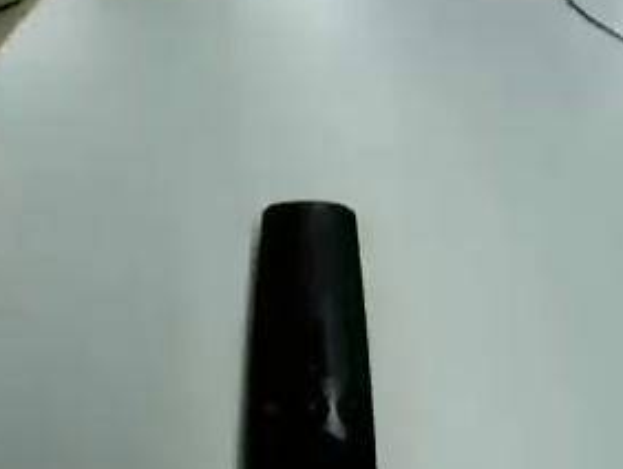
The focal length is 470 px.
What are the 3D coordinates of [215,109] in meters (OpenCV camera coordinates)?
(-0.056, -0.074, 0.264)

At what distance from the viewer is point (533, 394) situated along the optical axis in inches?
5.81

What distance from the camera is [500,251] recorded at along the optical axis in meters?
0.193

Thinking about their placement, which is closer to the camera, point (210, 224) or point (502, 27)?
point (210, 224)

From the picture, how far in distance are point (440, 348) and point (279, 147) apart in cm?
13.1

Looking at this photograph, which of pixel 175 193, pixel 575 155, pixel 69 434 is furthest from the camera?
pixel 575 155

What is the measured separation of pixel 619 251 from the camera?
7.70 inches

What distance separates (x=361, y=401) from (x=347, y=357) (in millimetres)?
14

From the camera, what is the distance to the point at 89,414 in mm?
142

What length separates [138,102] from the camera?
27.4 cm

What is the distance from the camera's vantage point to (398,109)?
0.264 meters

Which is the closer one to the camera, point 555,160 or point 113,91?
point 555,160

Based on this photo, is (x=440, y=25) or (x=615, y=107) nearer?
(x=615, y=107)

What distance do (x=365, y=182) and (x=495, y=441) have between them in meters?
0.130

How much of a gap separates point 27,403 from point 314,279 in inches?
4.62

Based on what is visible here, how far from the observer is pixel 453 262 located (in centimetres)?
18.9

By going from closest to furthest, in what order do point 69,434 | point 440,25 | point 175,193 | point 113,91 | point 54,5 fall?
point 69,434, point 175,193, point 113,91, point 440,25, point 54,5

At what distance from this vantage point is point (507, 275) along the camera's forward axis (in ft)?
0.604

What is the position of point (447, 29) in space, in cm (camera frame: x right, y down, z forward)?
(11.3, -17.4, 35.5)

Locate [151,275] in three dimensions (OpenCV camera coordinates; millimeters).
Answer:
(-66, 16, 183)

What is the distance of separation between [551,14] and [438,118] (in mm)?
308

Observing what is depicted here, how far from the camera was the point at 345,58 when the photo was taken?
0.308 meters

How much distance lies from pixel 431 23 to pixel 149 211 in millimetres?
292
